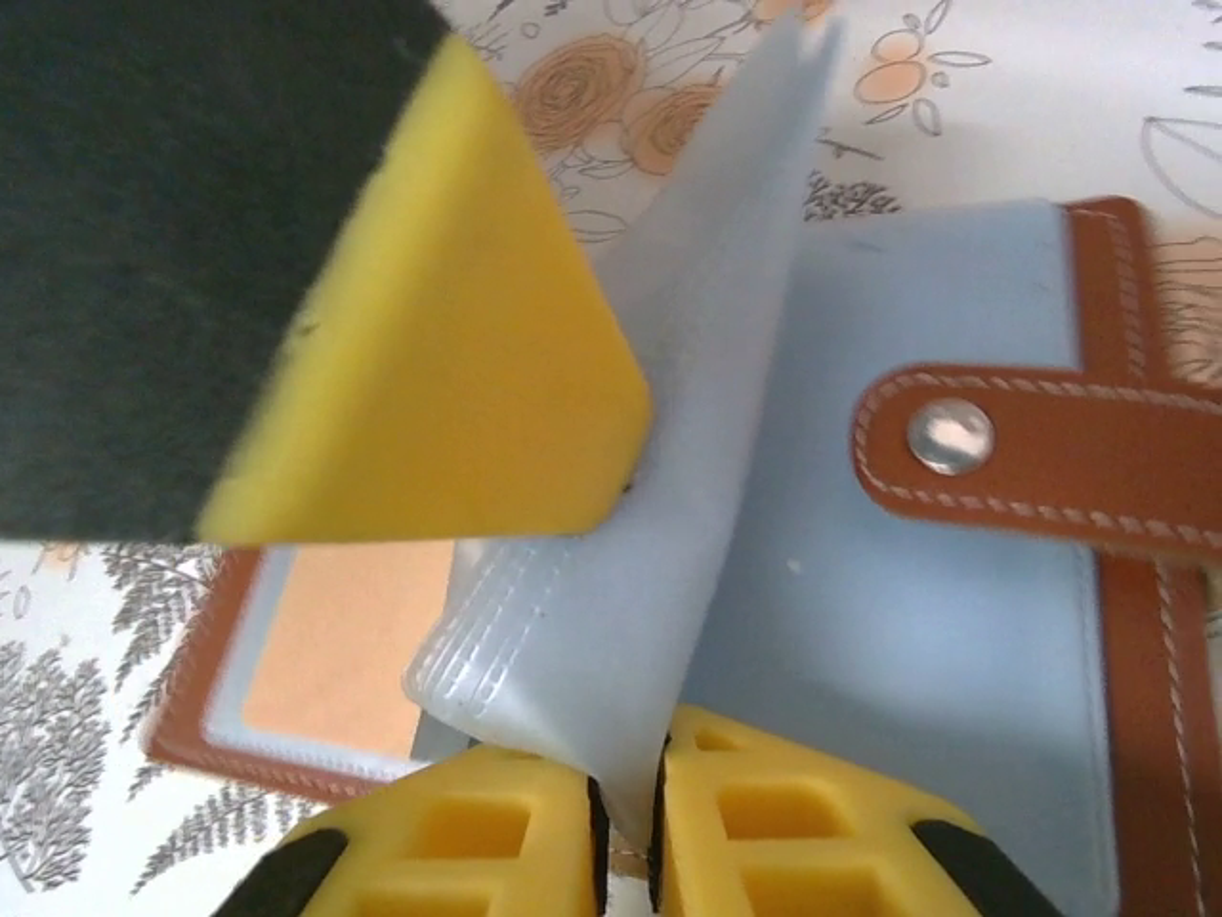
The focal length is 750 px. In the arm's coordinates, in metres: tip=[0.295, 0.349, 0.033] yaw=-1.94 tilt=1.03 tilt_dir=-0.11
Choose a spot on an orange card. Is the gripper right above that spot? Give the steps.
Orange card: at (344, 650)
Where the gripper would land: (626, 742)
Error right in the image ~ -0.054 m
Error up in the image ~ 0.021 m
Image right, in the arm's axes = (cos(yaw), sin(yaw)) = (cos(-1.94), sin(-1.94)) = (-0.361, -0.933)
Image up, in the arm's axes = (-sin(yaw), cos(yaw)) = (0.933, -0.361)
Move = error right * image right + error up * image up = -0.054 * (-0.361, -0.933) + 0.021 * (0.933, -0.361) = (0.039, 0.043) m
New position = tip + move = (0.295, 0.349) + (0.039, 0.043) = (0.334, 0.392) m
Length of the move = sqrt(0.039**2 + 0.043**2) = 0.058 m
Lined up (within 0.02 m)? 0.058 >= 0.02, so no
